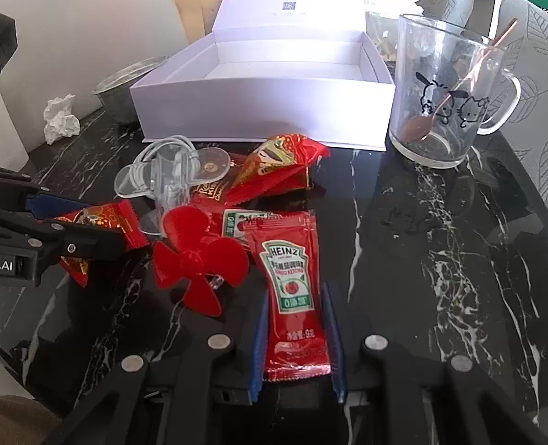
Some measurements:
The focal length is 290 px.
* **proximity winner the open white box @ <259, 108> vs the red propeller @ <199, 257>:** the red propeller
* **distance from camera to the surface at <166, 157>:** 6.7 inches
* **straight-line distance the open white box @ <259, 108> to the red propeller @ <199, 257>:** 5.3 inches
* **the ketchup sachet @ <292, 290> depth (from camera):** 4.4 inches
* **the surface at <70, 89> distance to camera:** 11.3 inches
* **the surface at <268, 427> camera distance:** 4.0 inches
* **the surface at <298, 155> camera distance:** 7.2 inches
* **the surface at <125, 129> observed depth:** 11.0 inches
